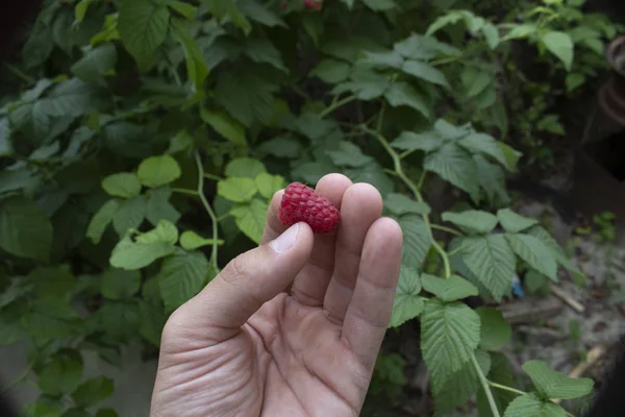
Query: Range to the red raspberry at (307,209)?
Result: 25.0 cm.
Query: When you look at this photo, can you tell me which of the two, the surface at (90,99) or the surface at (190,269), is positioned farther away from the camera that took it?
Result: The surface at (90,99).
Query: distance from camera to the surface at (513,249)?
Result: 30.9 cm.
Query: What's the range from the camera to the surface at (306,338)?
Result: 28.3 cm.
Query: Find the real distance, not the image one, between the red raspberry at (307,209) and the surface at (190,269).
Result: 7.5 cm.
